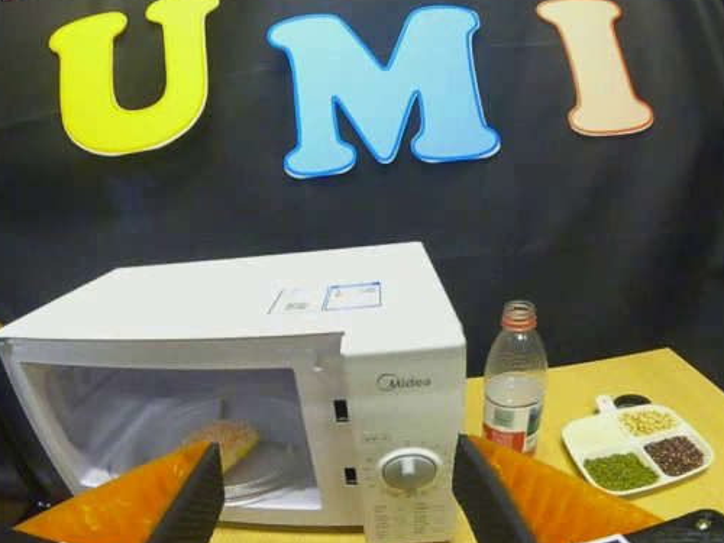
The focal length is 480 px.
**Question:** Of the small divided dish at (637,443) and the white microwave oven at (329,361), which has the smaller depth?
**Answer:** the white microwave oven

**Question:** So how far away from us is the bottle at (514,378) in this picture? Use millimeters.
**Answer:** 399 millimetres

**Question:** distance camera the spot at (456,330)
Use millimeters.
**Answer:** 290 millimetres

